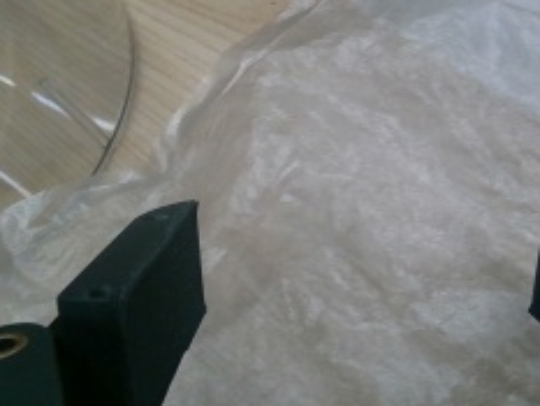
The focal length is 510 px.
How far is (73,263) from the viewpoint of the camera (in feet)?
0.456

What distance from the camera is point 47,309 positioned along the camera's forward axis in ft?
0.440

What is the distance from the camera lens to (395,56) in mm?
133

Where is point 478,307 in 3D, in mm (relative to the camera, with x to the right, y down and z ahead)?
(47, 23, 108)

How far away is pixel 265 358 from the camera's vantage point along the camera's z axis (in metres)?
0.116

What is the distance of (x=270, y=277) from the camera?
0.124m

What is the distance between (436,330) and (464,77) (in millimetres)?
66

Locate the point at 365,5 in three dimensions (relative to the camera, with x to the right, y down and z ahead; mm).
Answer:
(28, -58, 146)

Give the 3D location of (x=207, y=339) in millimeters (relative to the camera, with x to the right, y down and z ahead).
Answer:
(-14, 32, 122)

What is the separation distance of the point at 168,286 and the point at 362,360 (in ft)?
0.167

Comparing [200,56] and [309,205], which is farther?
[200,56]

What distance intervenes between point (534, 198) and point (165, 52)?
11.6 cm

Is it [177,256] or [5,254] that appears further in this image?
[5,254]

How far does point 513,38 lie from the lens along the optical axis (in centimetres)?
12.4

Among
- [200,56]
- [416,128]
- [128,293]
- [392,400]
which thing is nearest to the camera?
[128,293]

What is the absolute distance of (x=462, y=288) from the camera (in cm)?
11.1

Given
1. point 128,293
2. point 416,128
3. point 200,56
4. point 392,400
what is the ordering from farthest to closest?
point 200,56
point 416,128
point 392,400
point 128,293

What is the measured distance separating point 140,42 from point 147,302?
0.116 m

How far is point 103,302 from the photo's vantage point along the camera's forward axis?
0.217 feet

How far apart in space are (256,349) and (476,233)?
0.191 feet

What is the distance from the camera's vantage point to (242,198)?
0.441ft

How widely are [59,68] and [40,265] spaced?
0.067 meters
